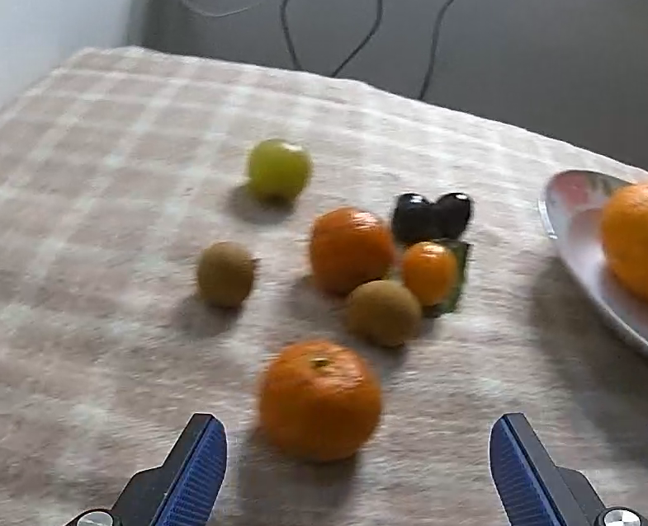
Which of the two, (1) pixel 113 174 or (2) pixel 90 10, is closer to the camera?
(1) pixel 113 174

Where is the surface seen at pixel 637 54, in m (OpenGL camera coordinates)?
(0.445, 0.311, -0.587)

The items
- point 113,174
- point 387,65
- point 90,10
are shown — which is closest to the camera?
point 113,174

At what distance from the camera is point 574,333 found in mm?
224

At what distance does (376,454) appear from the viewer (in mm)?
161

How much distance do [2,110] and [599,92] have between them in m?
0.724

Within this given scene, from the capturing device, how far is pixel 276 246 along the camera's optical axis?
23.3 centimetres

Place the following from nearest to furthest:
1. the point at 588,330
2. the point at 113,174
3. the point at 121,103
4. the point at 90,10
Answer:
the point at 588,330 < the point at 113,174 < the point at 121,103 < the point at 90,10

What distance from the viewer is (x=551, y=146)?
1.304 feet

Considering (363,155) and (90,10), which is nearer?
(363,155)

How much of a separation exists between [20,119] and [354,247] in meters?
0.240

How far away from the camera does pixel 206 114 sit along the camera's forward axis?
31.6 centimetres

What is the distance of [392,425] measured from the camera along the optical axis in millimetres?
171

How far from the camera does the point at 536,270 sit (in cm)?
25.8

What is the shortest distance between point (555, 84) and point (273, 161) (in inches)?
22.11

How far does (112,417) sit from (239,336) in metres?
0.058

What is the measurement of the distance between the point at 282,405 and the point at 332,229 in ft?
0.284

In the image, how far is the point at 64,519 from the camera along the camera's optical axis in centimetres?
12.2

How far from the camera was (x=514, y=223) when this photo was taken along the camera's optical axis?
0.949 feet

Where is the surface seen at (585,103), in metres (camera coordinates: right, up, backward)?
(0.379, 0.240, -0.649)

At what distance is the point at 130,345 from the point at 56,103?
217 mm

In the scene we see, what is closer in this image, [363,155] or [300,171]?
[300,171]

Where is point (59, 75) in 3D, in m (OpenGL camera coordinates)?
(-0.203, 0.145, -0.331)
